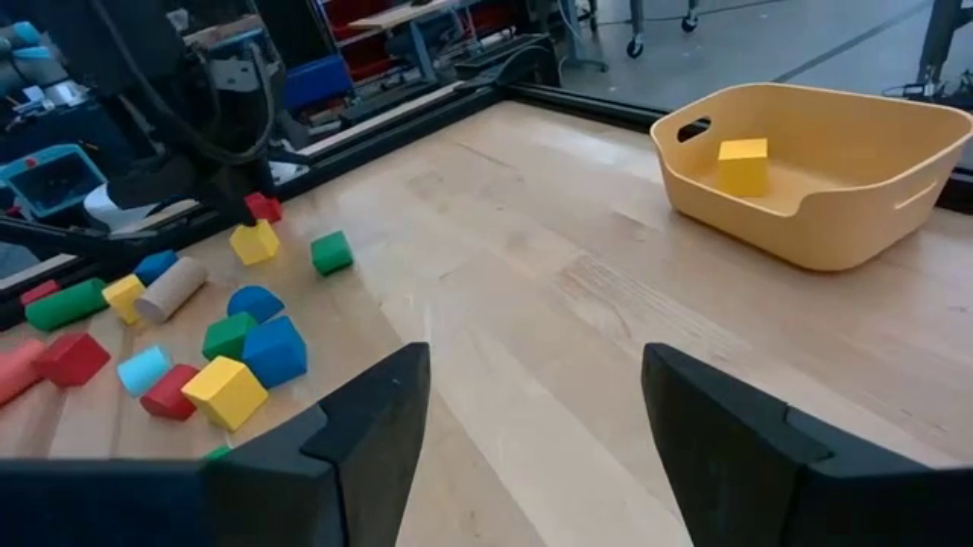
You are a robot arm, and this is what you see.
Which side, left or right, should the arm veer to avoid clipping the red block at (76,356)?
right
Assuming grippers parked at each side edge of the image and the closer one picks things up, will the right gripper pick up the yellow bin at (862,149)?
yes
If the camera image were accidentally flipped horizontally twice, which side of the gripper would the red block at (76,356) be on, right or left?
left
